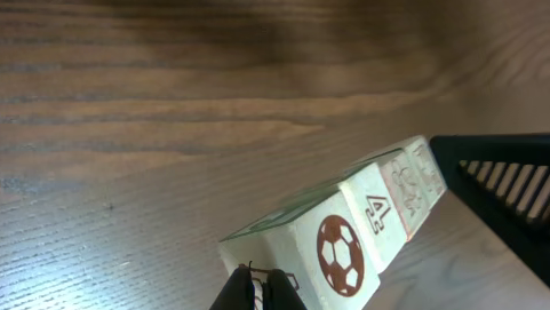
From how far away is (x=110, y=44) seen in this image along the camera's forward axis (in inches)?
7.68

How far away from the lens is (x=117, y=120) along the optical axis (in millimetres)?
202

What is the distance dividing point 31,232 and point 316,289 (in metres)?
0.17

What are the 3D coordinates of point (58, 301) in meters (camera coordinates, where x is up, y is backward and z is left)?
(-0.080, -0.196, 0.118)

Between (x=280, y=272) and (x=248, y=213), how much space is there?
172 millimetres

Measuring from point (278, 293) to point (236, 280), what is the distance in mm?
12

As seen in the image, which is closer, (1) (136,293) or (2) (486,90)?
(1) (136,293)

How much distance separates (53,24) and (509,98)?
474mm

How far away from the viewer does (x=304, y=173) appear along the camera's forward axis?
284 millimetres

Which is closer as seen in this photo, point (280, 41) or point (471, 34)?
point (280, 41)

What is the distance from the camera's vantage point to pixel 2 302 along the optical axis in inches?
7.12

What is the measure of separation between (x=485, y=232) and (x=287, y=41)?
36.5cm

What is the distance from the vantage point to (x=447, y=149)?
0.583 feet

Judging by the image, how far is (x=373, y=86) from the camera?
12.39 inches

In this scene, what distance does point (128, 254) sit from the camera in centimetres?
21.5

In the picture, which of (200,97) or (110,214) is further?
(200,97)

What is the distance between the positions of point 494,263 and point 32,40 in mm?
545

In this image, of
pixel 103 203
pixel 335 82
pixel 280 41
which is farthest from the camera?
pixel 335 82

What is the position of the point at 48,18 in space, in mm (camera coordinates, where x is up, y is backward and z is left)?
(67, -178, 112)

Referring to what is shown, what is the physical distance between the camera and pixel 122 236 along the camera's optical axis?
8.33 inches

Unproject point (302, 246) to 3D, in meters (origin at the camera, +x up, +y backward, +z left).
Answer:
(-0.020, -0.081, -0.006)

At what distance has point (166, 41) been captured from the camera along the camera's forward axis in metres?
0.21

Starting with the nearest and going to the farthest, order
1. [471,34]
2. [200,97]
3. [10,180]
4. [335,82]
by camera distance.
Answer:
1. [10,180]
2. [200,97]
3. [335,82]
4. [471,34]
